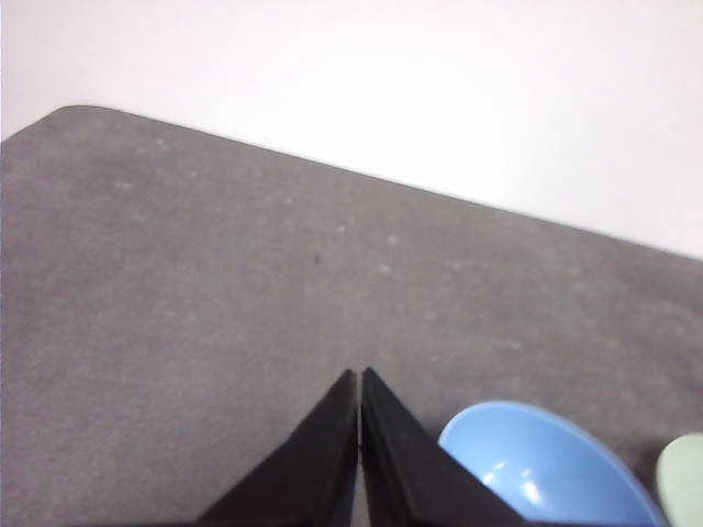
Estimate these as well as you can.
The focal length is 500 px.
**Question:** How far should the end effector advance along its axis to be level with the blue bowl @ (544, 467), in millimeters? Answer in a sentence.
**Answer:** Along where the gripper points, the separation between its tips and the blue bowl @ (544, 467) is 159 mm.

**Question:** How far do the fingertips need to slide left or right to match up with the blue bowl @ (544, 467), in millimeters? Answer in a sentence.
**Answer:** Compared with the fingertips, the blue bowl @ (544, 467) sits off to the side by 121 mm right.

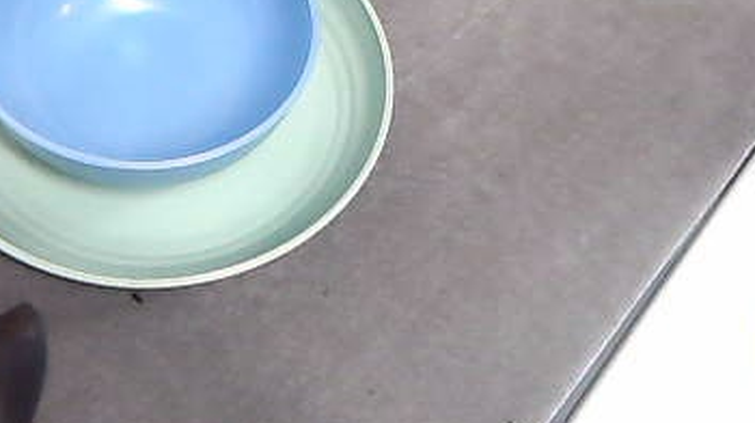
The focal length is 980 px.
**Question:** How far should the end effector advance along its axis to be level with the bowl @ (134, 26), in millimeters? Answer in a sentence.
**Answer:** Along where the gripper points, the separation between its tips and the bowl is 316 mm.

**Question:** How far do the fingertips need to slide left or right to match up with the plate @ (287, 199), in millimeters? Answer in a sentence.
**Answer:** Compared with the fingertips, the plate sits off to the side by 53 mm left.

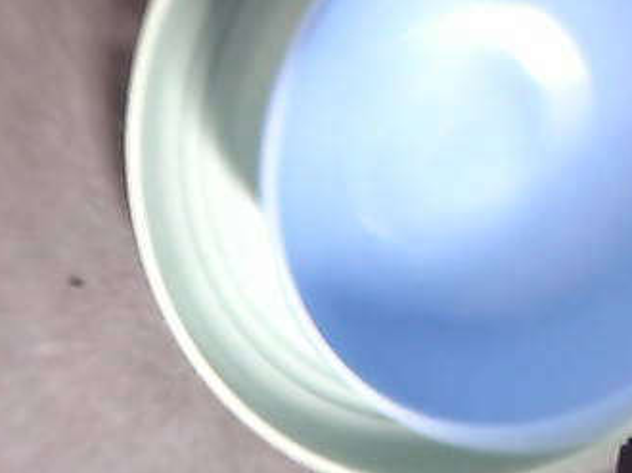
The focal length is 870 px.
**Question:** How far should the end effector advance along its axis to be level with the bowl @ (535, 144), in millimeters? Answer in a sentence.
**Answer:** Along where the gripper points, the separation between its tips and the bowl @ (535, 144) is 141 mm.

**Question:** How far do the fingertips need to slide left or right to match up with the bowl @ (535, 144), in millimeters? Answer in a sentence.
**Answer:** Compared with the fingertips, the bowl @ (535, 144) sits off to the side by 67 mm right.

